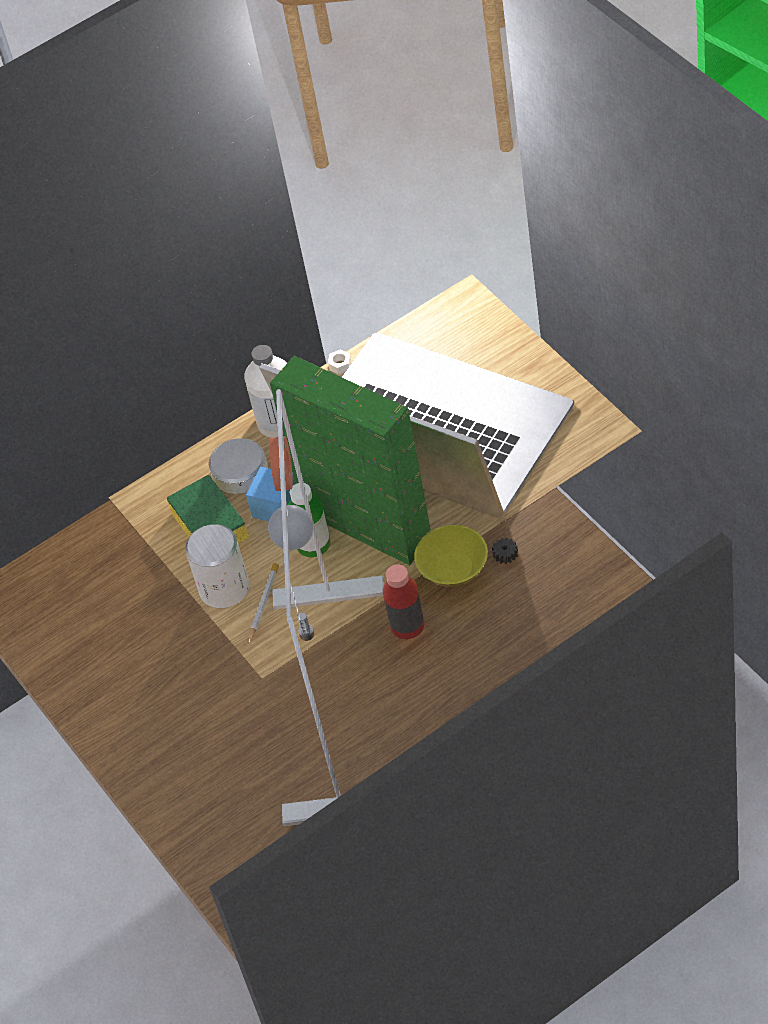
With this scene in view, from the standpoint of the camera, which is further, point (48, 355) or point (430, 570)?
point (48, 355)

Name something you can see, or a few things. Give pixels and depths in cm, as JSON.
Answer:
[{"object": "laptop", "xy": [466, 408], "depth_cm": 356.1}]

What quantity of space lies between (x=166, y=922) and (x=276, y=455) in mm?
1136

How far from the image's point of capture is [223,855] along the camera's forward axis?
10.361ft

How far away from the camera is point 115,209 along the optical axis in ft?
11.709

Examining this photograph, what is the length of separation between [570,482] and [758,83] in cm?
77.8

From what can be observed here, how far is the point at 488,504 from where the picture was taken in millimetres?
3413

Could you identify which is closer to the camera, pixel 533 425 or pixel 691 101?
pixel 691 101

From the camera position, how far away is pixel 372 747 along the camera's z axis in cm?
323.2

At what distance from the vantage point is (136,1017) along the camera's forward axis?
375.9 cm

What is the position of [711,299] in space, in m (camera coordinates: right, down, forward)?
(0.466, -0.302, 3.382)

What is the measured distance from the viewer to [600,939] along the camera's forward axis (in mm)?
3592

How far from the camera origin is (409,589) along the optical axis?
10.703 feet

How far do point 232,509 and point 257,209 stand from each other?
0.557 meters

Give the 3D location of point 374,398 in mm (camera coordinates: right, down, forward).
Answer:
(-13, -154, 3221)

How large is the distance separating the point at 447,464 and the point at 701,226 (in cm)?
48.4

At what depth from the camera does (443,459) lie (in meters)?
3.348

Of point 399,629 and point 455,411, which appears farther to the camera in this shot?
point 455,411
